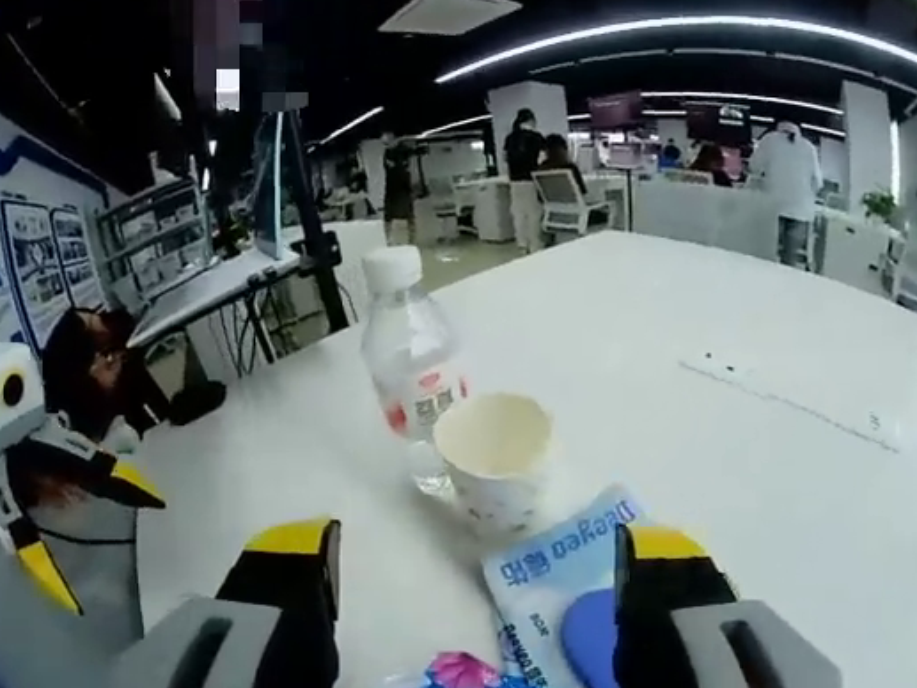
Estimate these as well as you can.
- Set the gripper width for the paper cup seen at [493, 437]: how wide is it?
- Probably around 52 millimeters.
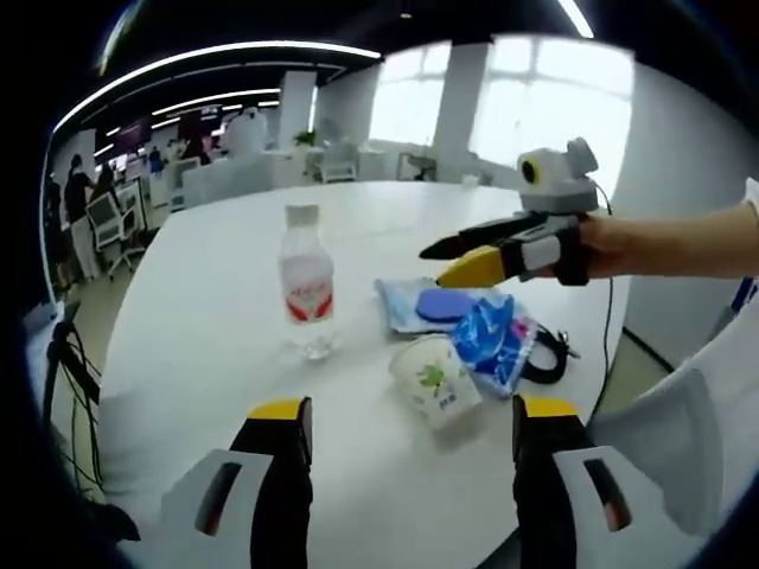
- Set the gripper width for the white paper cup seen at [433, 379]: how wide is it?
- Probably around 64 millimeters.
